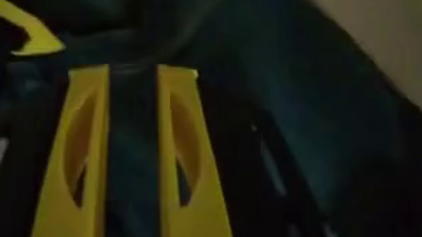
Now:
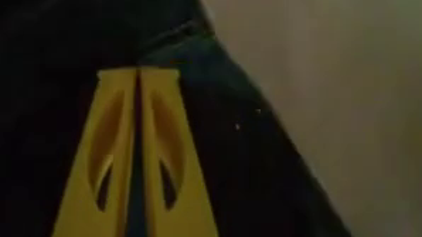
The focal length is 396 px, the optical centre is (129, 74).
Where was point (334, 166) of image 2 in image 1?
[361, 35]
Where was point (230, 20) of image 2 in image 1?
out of view
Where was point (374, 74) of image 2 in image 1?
out of view
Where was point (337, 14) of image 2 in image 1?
out of view
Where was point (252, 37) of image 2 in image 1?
out of view
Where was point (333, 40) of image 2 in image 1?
out of view
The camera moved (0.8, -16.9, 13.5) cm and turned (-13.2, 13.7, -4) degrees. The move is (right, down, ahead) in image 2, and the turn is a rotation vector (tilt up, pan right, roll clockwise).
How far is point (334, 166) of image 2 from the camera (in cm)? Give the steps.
Match in image 1: (361, 35)
Lens distortion: too large to triangulate
Depth by eye ≈ 23.7 cm
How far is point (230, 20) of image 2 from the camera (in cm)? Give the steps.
Match in image 1: out of view, so can't triangulate
Depth by eye ≈ 25.5 cm
